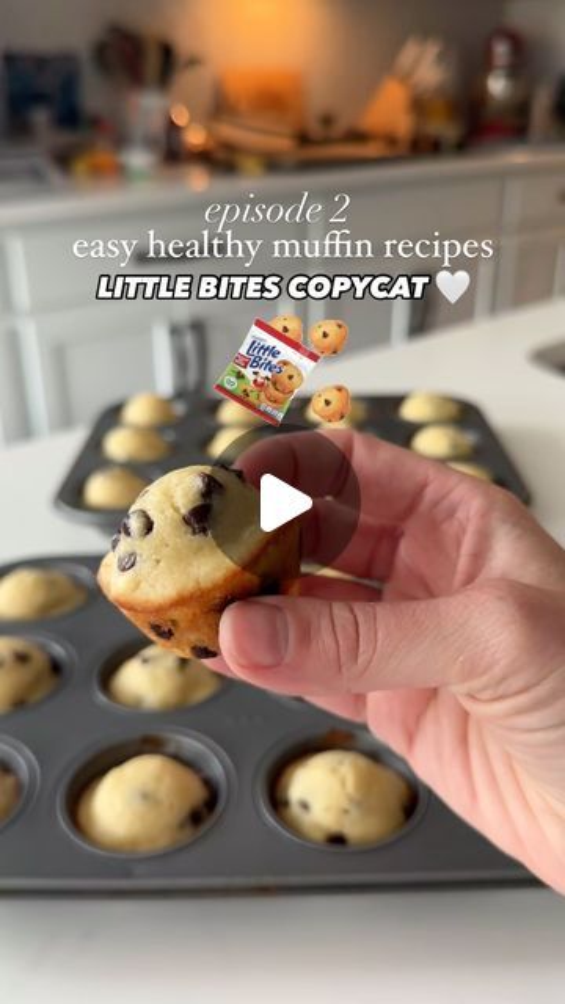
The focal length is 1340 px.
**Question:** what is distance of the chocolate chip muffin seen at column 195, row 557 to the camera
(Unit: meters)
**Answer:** 0.395 m.

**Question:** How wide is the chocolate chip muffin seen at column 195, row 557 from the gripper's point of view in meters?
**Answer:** 0.051 m.

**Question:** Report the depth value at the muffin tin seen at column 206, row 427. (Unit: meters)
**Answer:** 0.691 m.

